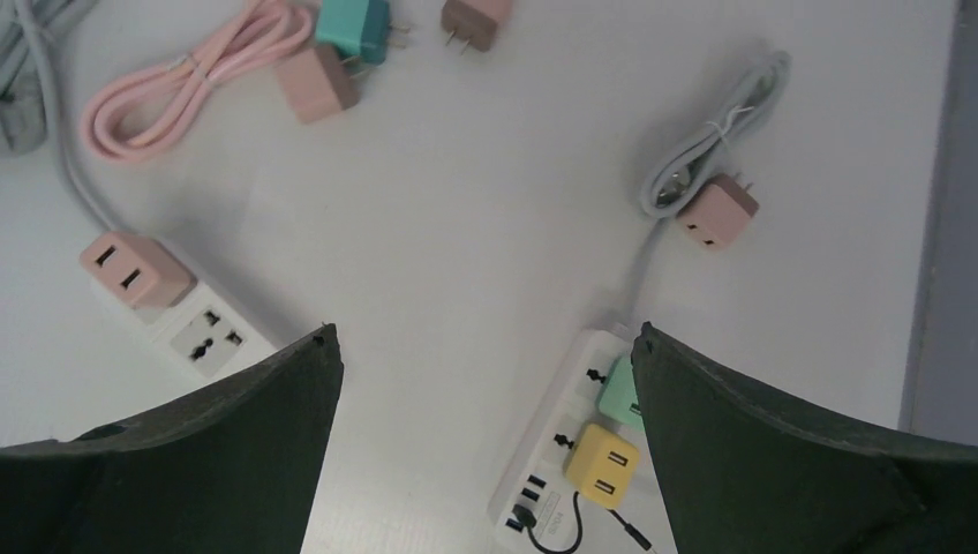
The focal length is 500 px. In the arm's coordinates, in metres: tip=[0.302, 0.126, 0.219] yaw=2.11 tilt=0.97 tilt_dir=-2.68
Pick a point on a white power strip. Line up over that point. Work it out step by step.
White power strip: pixel (202, 331)
Going straight down, the gripper lands at: (454, 323)
Offset right in the image ≈ -0.160 m
Offset up in the image ≈ -0.006 m
Image right, in the arm's axes = (cos(yaw), sin(yaw)) = (cos(2.11), sin(2.11)) = (-0.513, 0.858)
Image up, in the arm's axes = (-sin(yaw), cos(yaw)) = (-0.858, -0.513)
Move = offset right × image right + offset up × image up = -0.160 × (-0.513, 0.858) + (-0.006) × (-0.858, -0.513) = (0.087, -0.134) m
New position = tip + move = (0.302, 0.126) + (0.087, -0.134) = (0.389, -0.008) m
Length of the move = √(0.087² + (-0.134)²) = 0.160 m
Already lined up (within 0.02 m)? 0.160 ≥ 0.02, so no
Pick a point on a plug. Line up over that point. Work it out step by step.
Plug: pixel (127, 260)
Going straight down, the gripper lands at: (454, 323)
Offset right in the image ≈ -0.180 m
Offset up in the image ≈ 0.034 m
Image right, in the arm's axes = (cos(yaw), sin(yaw)) = (cos(2.11), sin(2.11)) = (-0.513, 0.858)
Image up, in the arm's axes = (-sin(yaw), cos(yaw)) = (-0.858, -0.513)
Move = offset right × image right + offset up × image up = -0.180 × (-0.513, 0.858) + 0.034 × (-0.858, -0.513) = (0.063, -0.172) m
New position = tip + move = (0.302, 0.126) + (0.063, -0.172) = (0.365, -0.046) m
Length of the move = √(0.063² + (-0.172)²) = 0.183 m
Already lined up (within 0.02 m)? 0.183 ≥ 0.02, so no
